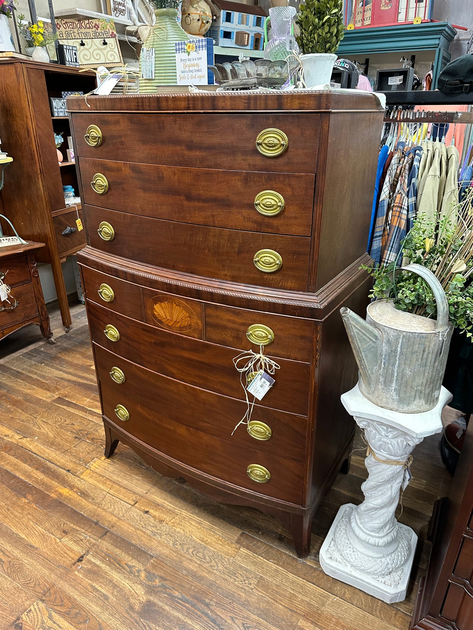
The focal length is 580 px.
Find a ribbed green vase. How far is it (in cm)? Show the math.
Position in the image: (163, 50)
Edge pixels: (154, 93), (171, 8)
Size in pixels = √((171 − 154)² + (93 − 8)²) = 87 px
Actual size ≈ 25.9 cm
Distance = focal length × actual size / size in pixels = 580 × 25.9 / 87 = 172.7 cm
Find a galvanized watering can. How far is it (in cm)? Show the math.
Position in the image: (402, 350)
Edge pixels: (396, 411), (409, 264)
Size in pixels = √((409 − 396)² + (411 − 264)²) = 148 px
Actual size ≈ 41.4 cm
Distance = focal length × actual size / size in pixels = 580 × 41.4 / 148 = 162.2 cm
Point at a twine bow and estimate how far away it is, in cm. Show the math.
Position in the image: (253, 368)
Edge pixels: (232, 434), (260, 346)
Size in pixels = √((260 − 232)² + (434 − 346)²) = 92 px
Actual size ≈ 28.2 cm
Distance = focal length × actual size / size in pixels = 580 × 28.2 / 92 = 177.8 cm
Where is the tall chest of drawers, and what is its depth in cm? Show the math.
Position in the image: (229, 283)
Edge pixels: (213, 94), (301, 554)
Size in pixels = √((301 − 213)² + (554 − 94)²) = 468 px
Actual size ≈ 143.8 cm
Distance = focal length × actual size / size in pixels = 580 × 143.8 / 468 = 178.2 cm
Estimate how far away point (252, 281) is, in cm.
169.6
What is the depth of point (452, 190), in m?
2.07
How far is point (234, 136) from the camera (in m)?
1.57
